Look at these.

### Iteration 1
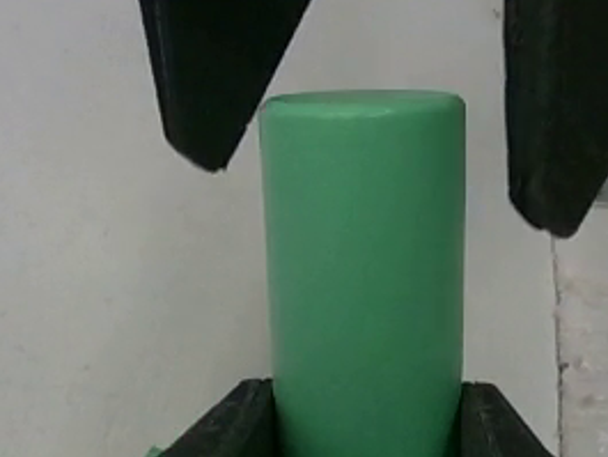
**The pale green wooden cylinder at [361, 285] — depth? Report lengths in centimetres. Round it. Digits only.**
12

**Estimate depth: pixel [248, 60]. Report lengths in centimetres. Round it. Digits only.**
17

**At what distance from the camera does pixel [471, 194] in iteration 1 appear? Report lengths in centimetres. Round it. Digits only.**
43

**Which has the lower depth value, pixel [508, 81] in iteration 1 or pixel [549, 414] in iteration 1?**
pixel [508, 81] in iteration 1


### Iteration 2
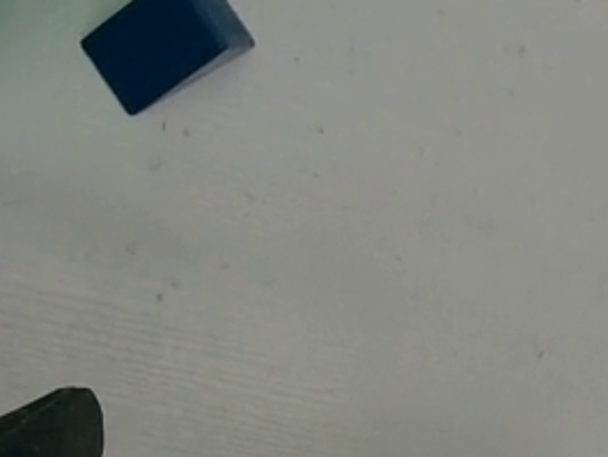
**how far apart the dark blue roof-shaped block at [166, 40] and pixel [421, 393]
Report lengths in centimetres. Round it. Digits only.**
15

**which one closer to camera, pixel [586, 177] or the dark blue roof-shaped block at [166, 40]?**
dark blue roof-shaped block at [166, 40]

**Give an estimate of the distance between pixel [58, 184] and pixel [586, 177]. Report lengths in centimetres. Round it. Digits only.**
23


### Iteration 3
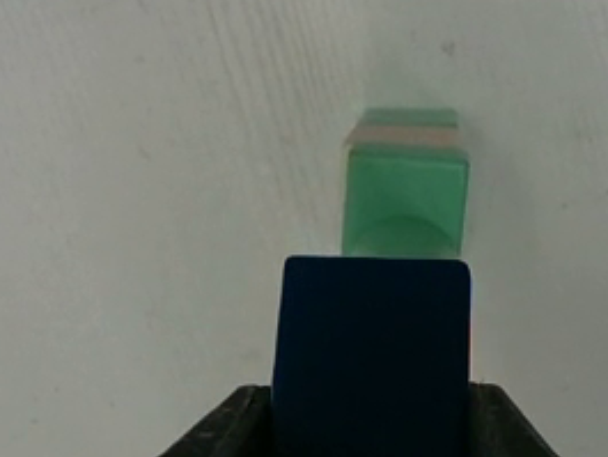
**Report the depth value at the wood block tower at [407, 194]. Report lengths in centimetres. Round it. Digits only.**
21

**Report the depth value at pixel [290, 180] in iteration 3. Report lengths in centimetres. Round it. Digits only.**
30


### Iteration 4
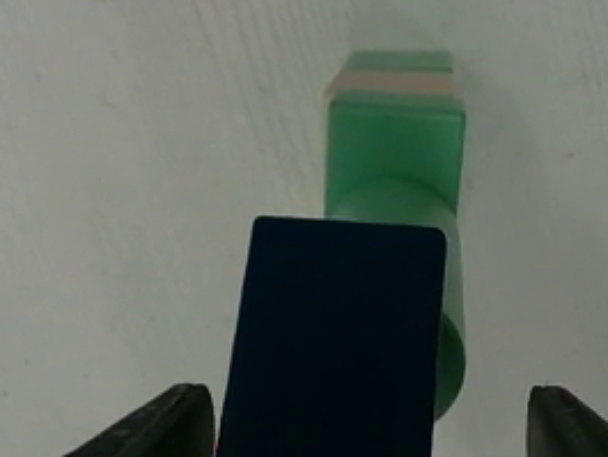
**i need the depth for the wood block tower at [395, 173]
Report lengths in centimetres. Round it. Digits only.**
19

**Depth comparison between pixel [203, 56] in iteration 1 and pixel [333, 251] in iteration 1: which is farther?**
pixel [203, 56] in iteration 1

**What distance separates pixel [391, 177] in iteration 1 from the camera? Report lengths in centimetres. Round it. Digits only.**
12

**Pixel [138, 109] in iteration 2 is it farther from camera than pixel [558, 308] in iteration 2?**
no

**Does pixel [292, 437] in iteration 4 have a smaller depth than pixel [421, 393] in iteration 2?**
yes

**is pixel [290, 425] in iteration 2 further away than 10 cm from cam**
yes

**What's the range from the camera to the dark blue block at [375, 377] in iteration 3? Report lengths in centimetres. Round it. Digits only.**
14

